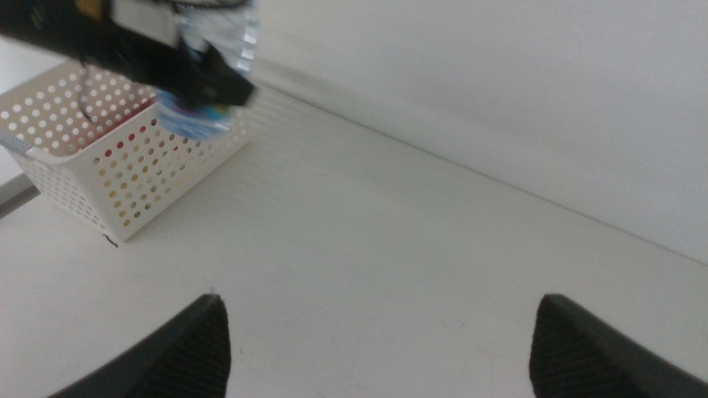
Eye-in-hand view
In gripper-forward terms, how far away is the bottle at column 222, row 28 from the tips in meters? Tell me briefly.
0.318 meters.
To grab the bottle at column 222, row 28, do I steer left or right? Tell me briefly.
Left, no doubt.
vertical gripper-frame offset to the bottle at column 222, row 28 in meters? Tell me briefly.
Move 0.064 meters up.
